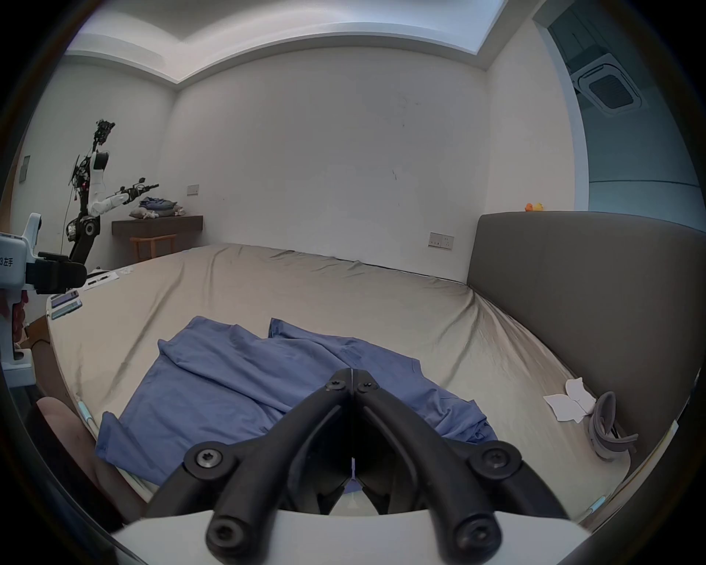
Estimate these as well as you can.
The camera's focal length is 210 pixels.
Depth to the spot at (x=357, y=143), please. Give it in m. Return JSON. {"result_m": 1.246}
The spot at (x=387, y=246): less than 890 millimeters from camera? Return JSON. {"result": false}
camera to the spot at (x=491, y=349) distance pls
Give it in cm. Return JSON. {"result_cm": 52.0}
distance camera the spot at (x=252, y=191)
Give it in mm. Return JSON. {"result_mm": 1422}
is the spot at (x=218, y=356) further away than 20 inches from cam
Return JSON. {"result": false}
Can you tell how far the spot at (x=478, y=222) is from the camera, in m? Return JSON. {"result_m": 1.243}
